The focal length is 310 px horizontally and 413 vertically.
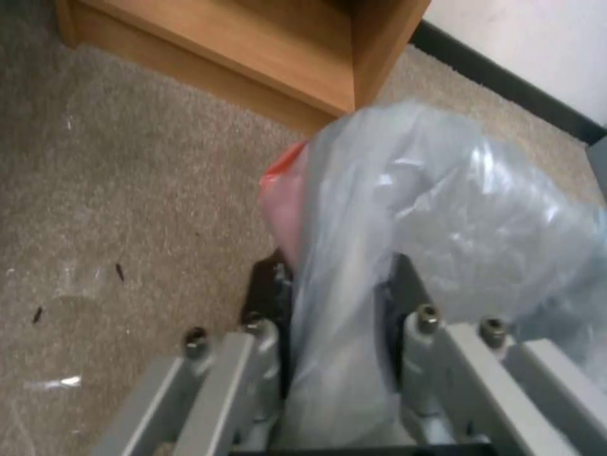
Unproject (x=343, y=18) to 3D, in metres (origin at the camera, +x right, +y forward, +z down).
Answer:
(0.069, 0.518, -0.269)

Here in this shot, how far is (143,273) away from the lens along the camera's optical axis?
1.089 feet

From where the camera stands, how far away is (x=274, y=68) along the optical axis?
41.8 cm

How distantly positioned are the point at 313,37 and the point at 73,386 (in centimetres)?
44.5

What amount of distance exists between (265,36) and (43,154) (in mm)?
289

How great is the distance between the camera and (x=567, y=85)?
725 mm

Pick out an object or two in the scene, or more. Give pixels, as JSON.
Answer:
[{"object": "film", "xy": [443, 209]}]

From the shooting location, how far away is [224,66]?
40.8cm

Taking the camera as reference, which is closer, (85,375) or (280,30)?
(85,375)

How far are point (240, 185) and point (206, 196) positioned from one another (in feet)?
0.153

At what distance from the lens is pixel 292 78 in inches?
16.71

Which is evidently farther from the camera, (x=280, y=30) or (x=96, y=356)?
(x=280, y=30)

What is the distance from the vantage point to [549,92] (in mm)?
740

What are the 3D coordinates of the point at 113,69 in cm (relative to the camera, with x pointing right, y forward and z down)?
(-24.6, 39.4, -15.7)

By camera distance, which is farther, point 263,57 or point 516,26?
point 516,26

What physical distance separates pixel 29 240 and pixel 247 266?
0.220 m

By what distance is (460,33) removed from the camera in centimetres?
68.4

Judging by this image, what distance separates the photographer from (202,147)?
16.04 inches
